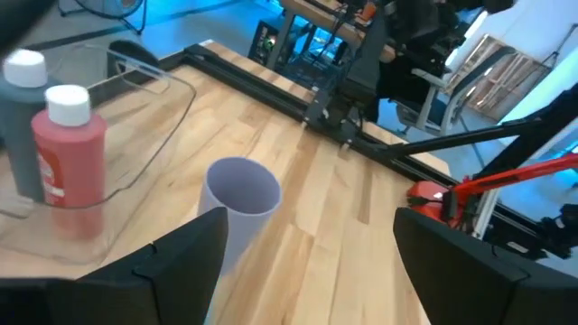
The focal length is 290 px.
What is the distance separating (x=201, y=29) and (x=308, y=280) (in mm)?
2973

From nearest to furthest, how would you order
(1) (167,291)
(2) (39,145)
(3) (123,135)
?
(1) (167,291) → (2) (39,145) → (3) (123,135)

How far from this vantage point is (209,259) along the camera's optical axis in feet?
0.280

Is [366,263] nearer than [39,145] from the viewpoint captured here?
No

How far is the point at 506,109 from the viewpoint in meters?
4.025

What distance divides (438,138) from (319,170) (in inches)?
10.65

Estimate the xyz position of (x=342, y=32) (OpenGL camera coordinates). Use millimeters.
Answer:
(295, 758, -1656)

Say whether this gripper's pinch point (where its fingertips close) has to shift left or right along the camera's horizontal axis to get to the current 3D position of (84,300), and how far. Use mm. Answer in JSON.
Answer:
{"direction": "left", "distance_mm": 38}

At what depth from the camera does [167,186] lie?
1.326ft

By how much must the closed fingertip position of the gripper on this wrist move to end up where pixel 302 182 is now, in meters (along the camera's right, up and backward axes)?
(0.012, -0.012, -0.413)

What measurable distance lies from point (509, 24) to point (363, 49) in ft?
13.607

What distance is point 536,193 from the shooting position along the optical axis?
3070mm

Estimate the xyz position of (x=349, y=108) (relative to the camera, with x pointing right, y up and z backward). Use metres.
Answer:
(0.128, 0.125, -0.645)

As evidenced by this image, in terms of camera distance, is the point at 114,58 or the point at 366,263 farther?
the point at 114,58

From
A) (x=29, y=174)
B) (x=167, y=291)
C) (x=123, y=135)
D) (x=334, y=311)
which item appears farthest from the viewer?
(x=123, y=135)

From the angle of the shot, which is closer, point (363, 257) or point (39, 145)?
point (39, 145)

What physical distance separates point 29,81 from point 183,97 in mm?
338

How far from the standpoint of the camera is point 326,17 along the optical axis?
1648 millimetres

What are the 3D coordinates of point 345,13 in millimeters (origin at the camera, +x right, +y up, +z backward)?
(319, 885, -1701)

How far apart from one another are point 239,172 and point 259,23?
230.8 cm

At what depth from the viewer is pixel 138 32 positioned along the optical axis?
2324mm

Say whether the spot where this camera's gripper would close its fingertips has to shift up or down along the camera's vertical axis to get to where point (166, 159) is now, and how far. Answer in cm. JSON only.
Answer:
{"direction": "up", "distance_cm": 2.8}

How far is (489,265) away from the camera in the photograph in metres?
0.065

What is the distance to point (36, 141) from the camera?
0.228 meters

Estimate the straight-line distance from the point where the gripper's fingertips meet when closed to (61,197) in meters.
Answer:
0.262

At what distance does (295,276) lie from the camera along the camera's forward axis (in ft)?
1.243

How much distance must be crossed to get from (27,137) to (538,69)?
4964 millimetres
